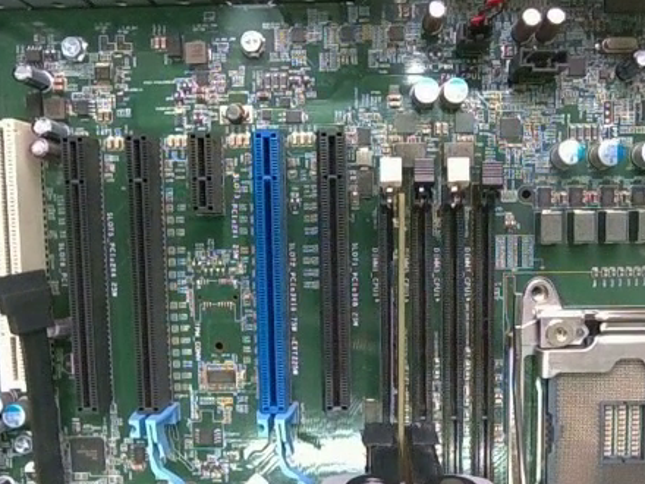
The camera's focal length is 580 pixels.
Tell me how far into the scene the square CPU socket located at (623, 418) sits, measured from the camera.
~0.182 meters.

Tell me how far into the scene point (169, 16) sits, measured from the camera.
~0.194 meters.

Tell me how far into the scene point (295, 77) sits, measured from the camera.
~0.191 meters.

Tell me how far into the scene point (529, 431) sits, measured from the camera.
~0.185 meters.

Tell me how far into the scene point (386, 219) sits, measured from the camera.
~0.187 meters.

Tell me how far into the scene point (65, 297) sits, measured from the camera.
~0.202 meters.

